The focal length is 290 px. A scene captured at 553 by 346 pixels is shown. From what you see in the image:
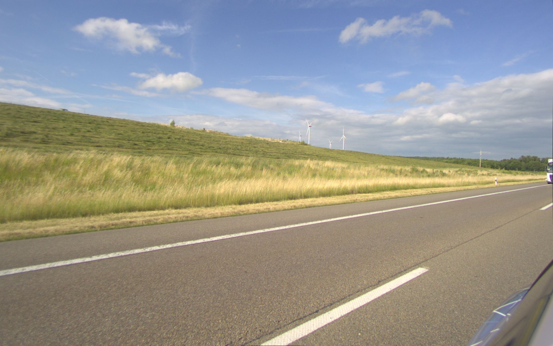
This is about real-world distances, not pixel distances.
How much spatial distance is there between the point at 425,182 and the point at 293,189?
17726 millimetres

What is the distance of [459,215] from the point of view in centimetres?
987

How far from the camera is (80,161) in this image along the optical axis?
20950 mm

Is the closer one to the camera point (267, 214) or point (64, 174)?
point (267, 214)

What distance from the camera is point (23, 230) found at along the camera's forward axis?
7227 mm

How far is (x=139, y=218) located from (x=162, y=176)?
12598mm

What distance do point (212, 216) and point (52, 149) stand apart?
24395 mm

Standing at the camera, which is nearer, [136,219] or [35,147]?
[136,219]

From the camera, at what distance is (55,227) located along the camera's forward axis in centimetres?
782

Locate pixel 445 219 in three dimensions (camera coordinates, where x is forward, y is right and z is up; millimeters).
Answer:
(9124, 5511, -1518)

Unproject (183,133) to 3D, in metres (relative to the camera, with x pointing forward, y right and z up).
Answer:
(61.22, -19.02, 7.36)

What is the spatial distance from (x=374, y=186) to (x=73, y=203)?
19.2m

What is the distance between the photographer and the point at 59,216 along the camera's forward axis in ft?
30.9

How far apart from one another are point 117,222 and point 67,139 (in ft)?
99.5

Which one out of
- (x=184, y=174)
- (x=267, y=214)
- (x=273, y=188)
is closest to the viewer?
(x=267, y=214)

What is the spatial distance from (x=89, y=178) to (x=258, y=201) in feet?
34.0

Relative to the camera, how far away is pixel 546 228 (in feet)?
24.7

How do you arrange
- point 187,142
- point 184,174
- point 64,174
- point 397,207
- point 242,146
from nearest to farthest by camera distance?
point 397,207, point 64,174, point 184,174, point 187,142, point 242,146

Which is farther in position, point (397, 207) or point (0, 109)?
point (0, 109)

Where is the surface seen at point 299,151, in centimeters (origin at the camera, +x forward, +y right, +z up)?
(6609, 624, 403)

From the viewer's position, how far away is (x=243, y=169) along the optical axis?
2681 centimetres

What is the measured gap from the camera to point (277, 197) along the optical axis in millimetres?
15632

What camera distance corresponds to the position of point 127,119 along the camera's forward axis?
7066cm
